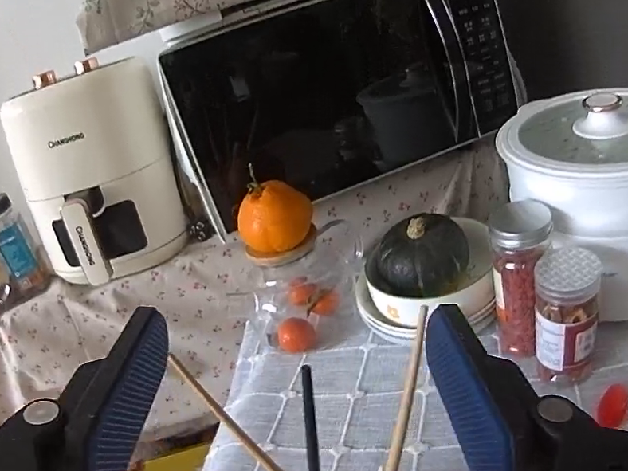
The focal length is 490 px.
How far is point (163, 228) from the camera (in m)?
0.668
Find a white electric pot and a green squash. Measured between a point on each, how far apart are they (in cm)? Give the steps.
White electric pot: at (621, 161), depth ≈ 35.7 cm
Green squash: at (421, 254), depth ≈ 47.7 cm
Offset in the image plane ≈ 17.9 cm
Depth offset = 47.7 − 35.7 = 12.0 cm
Total distance = √(offset in the image plane² + depth offset²) = √(17.9² + 12.0²) = 21.6 cm
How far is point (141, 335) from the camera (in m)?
0.102
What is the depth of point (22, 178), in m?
0.616
